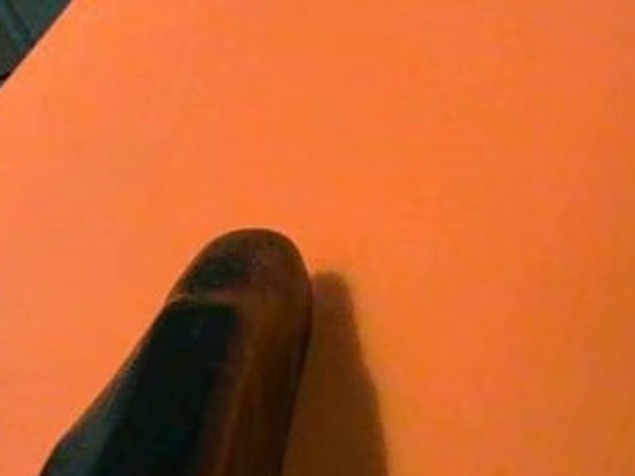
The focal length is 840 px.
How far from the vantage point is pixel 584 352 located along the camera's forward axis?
0.270 feet

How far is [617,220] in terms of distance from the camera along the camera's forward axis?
0.287 ft

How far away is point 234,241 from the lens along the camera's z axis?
98mm

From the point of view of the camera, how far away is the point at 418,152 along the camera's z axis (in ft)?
0.374

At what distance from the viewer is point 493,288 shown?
3.72 inches

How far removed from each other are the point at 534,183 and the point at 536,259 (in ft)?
0.036

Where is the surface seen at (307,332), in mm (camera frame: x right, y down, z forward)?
(-1, 11, 101)

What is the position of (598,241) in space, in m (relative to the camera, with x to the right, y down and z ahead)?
(0.031, 0.000, 0.088)

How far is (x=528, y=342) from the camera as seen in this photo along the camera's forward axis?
88mm

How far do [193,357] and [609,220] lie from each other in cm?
4.7

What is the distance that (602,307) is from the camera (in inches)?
3.30

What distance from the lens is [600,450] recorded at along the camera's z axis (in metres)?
0.076

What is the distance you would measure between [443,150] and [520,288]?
0.087 ft

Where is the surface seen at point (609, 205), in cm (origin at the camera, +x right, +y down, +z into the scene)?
(3.2, -0.4, 8.9)

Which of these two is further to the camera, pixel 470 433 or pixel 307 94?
pixel 307 94

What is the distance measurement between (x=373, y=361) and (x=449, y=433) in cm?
1.5

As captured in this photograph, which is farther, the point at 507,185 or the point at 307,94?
the point at 307,94

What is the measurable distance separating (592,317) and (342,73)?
0.212 feet

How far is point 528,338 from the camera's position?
0.088m
